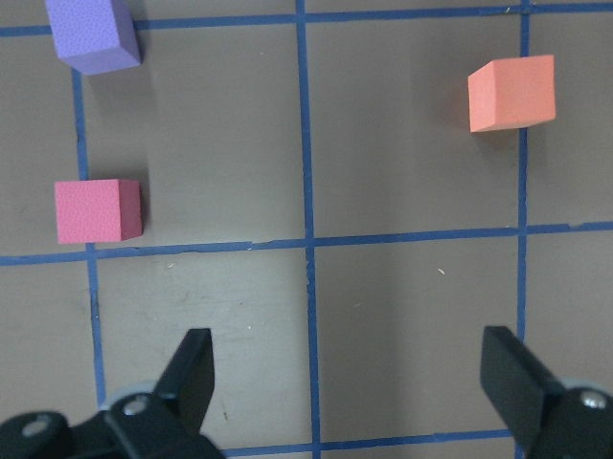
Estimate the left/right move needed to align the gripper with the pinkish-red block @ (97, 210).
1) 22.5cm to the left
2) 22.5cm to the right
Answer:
1)
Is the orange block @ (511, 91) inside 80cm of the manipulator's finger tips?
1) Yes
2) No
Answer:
1)
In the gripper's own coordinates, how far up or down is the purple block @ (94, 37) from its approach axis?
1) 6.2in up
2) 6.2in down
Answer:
1)
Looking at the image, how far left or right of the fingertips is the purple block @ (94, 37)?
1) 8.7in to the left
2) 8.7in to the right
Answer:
1)
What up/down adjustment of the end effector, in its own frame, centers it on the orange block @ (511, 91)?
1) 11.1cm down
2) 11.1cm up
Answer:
2)
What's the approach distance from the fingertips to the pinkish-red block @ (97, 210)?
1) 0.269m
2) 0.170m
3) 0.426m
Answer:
1)
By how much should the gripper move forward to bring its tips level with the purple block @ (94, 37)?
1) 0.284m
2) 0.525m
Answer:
1)
